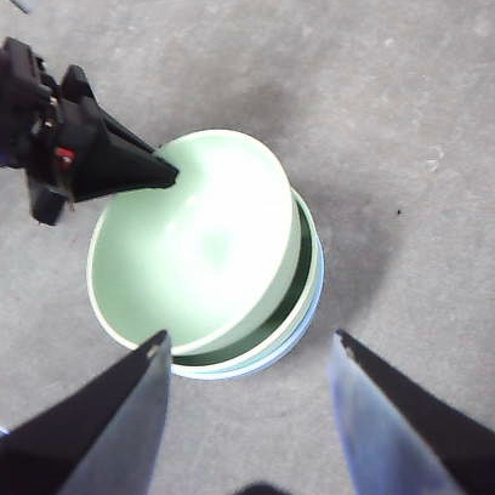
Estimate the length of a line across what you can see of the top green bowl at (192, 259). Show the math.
Actual size ≈ 13.3 cm
Edges: (113, 336), (279, 165)
Size in pixels = √((279 - 113)² + (336 - 165)²) = 238 px
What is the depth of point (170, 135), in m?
0.487
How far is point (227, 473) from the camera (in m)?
0.343
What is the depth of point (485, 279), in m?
0.358
